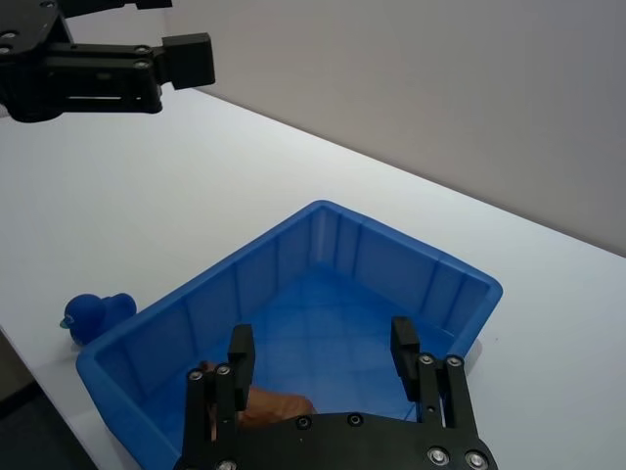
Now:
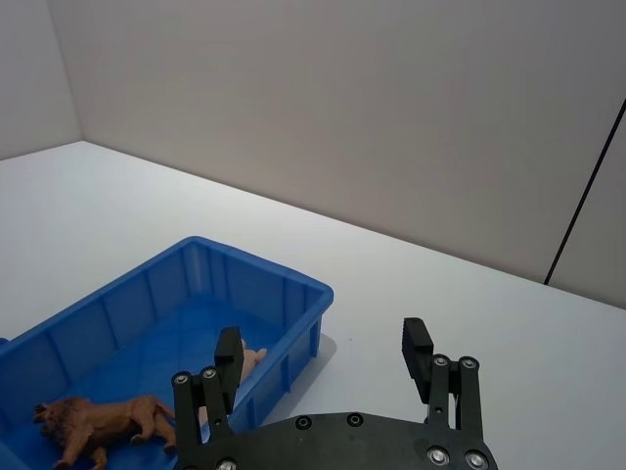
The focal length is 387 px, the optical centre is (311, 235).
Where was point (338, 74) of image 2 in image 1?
[499, 16]
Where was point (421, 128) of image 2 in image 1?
[601, 91]
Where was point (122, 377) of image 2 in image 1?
hidden
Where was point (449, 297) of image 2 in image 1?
[610, 301]
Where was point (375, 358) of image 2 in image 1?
[531, 368]
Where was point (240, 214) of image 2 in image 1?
[348, 176]
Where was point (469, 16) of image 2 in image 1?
out of view
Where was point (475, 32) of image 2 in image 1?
out of view
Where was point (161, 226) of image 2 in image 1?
[266, 181]
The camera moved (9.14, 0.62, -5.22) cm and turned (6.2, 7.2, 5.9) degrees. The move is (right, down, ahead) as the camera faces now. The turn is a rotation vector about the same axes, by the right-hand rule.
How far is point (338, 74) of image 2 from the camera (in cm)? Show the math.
Same point in image 1: (499, 16)
Lens distortion: small
Without the rotation = (499, 16) rotated by (-6.2, -7.2, -5.9) degrees = (415, 63)
Parallax in x = 415 - 338 = 77 px
Pixels from centre = 415 - 311 = 104 px
Depth = (focal length * move right - pixels from centre * move ahead) / parallax = (387 * 9.14 - 104 * (-5.22)) / 77 = (3537.18 - (-542.88)) / 77 = 4080.06 / 77 = 53.0 cm
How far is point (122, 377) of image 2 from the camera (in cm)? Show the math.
Same point in image 1: hidden, so can't triangulate
Estimated depth: about 33.6 cm
